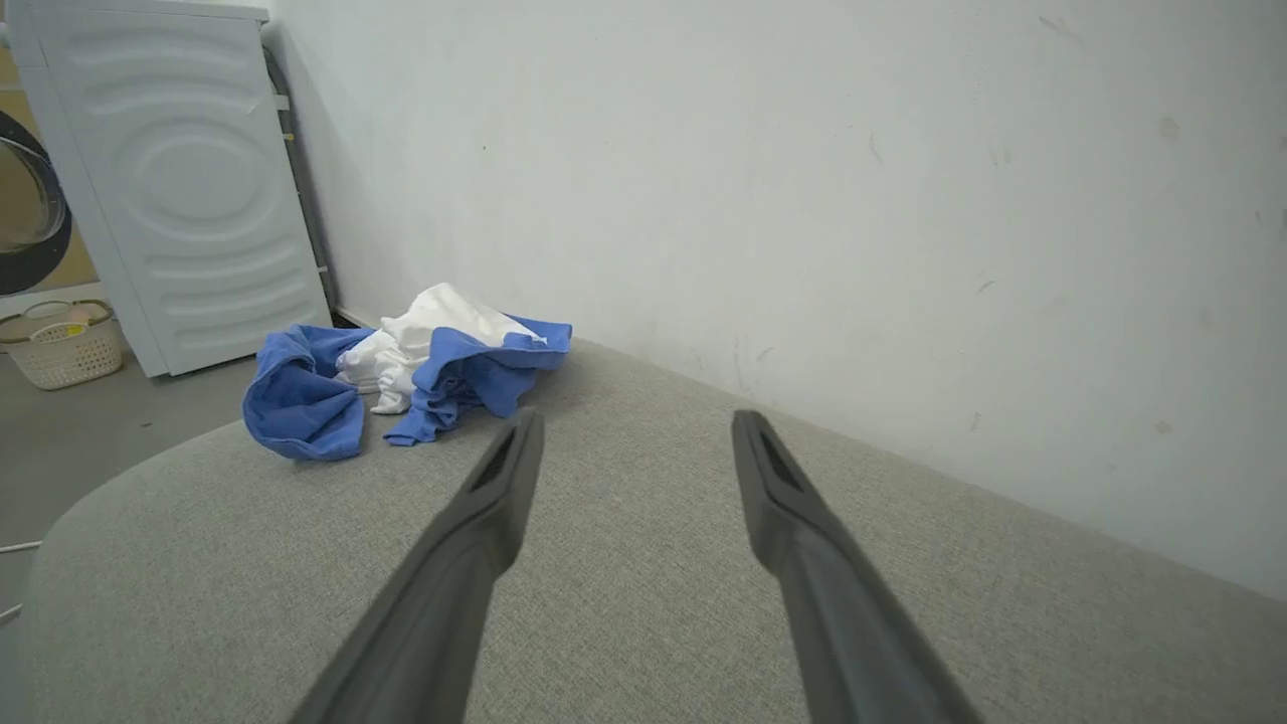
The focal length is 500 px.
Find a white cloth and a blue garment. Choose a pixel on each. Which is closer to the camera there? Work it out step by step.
White cloth: at (377, 365), depth ~ 43.4 cm
Blue garment: at (302, 408), depth ~ 39.2 cm
Comparison: 39.2 < 43.4
Closer to the camera: blue garment
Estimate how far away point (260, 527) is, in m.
0.313
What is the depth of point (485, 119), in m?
0.791
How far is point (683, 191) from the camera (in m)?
0.593
